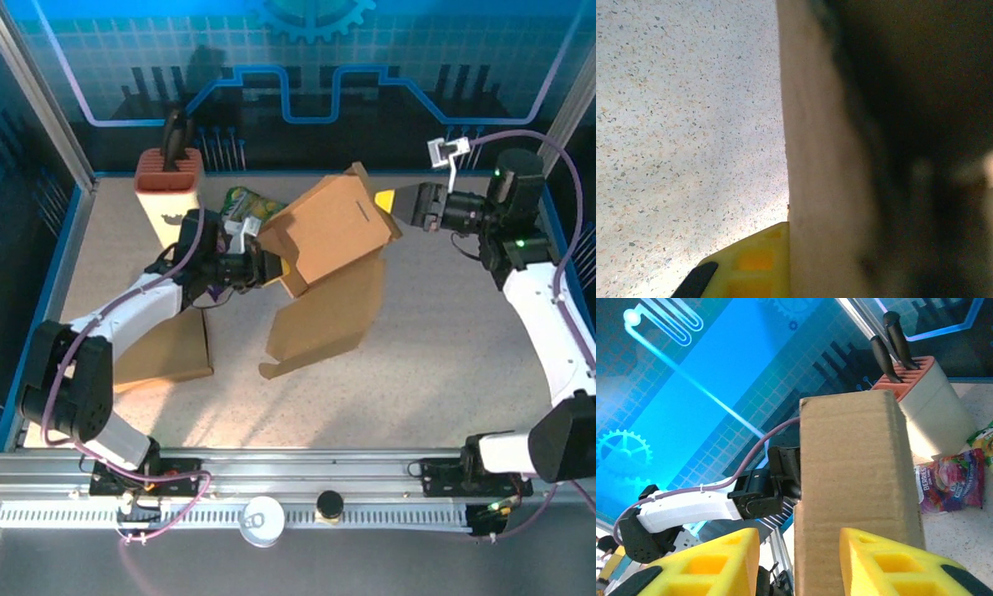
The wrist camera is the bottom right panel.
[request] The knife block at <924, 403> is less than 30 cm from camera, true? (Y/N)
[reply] N
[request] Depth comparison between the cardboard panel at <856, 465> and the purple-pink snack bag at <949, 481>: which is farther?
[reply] I think the purple-pink snack bag.
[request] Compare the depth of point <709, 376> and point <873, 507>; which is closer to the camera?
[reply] Point <873, 507> is nearer.
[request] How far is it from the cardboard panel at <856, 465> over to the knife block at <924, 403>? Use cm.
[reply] Somewhere around 43 cm.
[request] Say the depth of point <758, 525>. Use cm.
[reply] Close to 91 cm.
